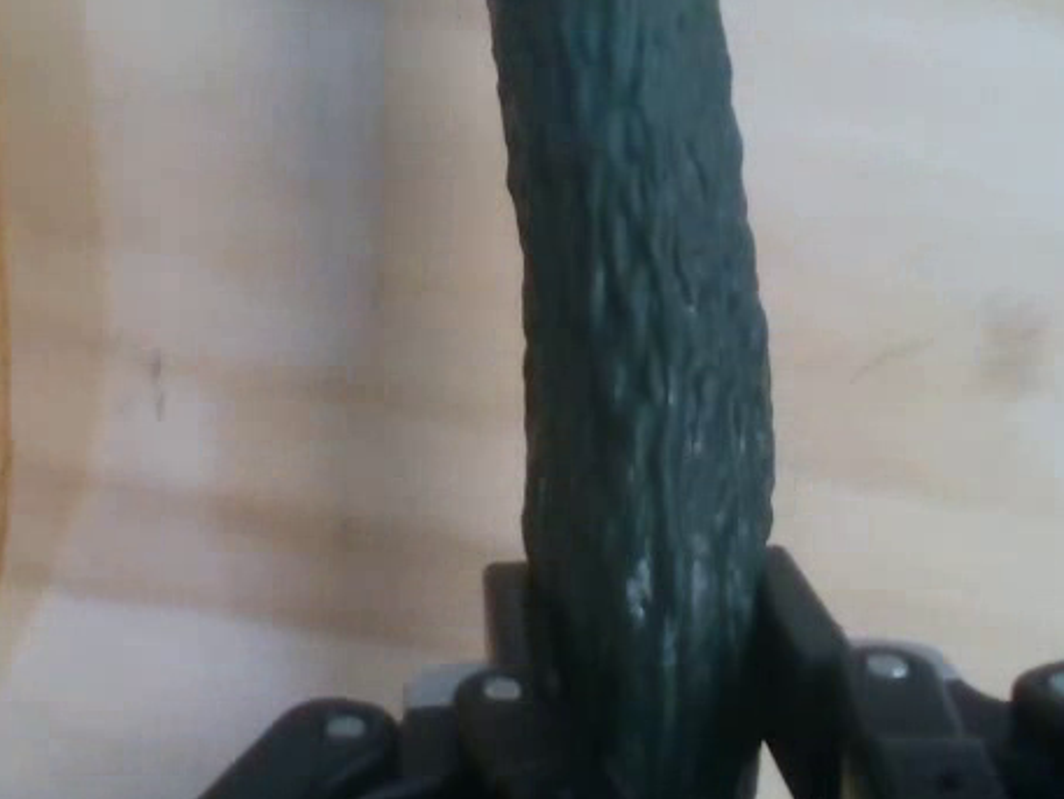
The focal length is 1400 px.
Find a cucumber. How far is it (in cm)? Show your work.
Position in the image: (646, 327)
Endpoints: (527, 355), (766, 337)
Size in pixels = √((766 − 527)² + (355 − 337)²) = 240 px
Actual size ≈ 2.8 cm
Depth = focal length × actual size / size in pixels = 1400 × 2.8 / 240 = 16.3 cm
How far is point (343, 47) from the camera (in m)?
0.314
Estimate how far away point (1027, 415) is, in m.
0.299
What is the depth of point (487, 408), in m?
0.290
